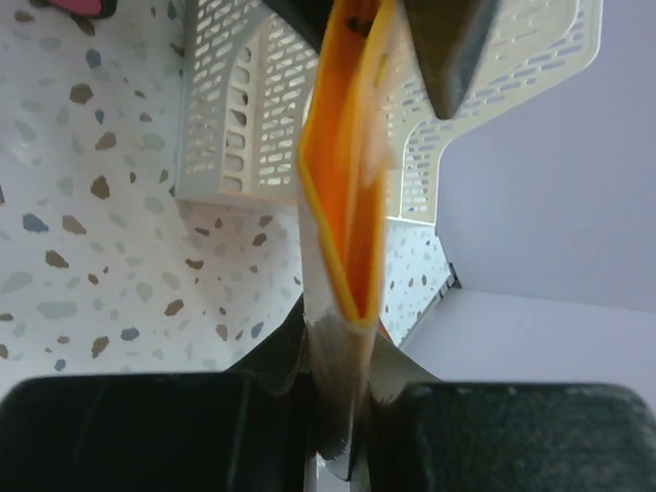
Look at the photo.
In the actual world, the surface at [121, 166] is how far from the surface at [640, 188] in mm? -> 600
Depth to the surface at [121, 166], please. I need it in mm. -> 354
How distant is the surface at [468, 269] from the surface at [164, 27] in mm? -> 625
Estimate the distance between the camera and the surface at [164, 27]. I need it in mm. -> 373
